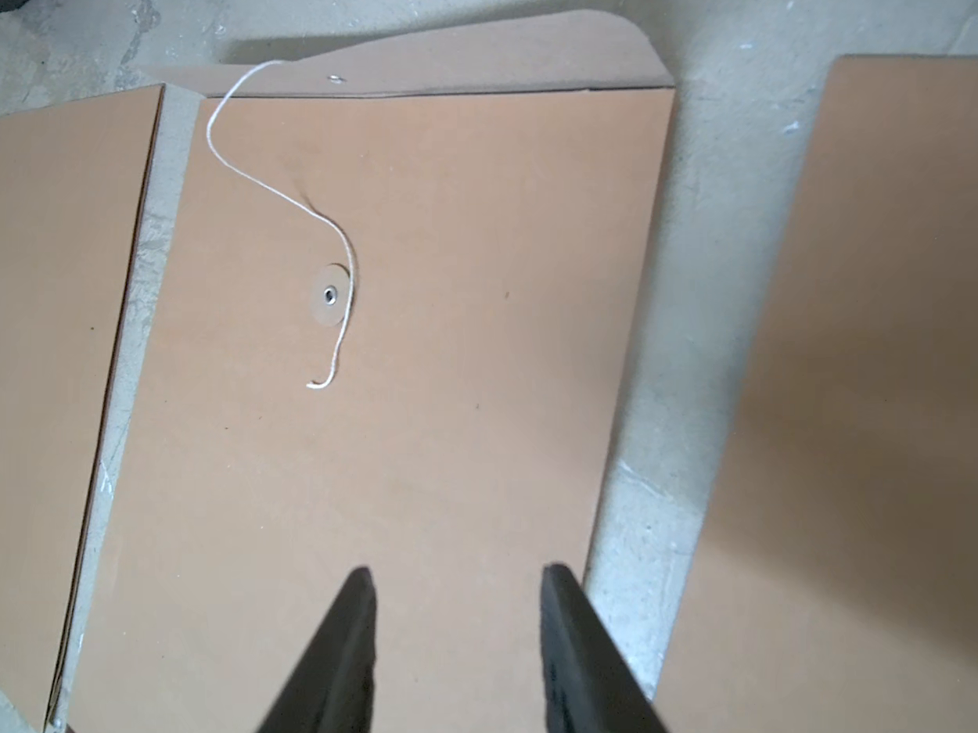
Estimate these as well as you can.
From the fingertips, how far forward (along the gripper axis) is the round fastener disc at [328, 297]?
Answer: 0.138 meters
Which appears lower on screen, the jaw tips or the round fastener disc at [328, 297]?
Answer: the jaw tips
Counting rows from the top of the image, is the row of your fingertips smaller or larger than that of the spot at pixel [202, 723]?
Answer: smaller
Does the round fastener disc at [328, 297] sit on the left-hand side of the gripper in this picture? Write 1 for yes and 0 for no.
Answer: 1
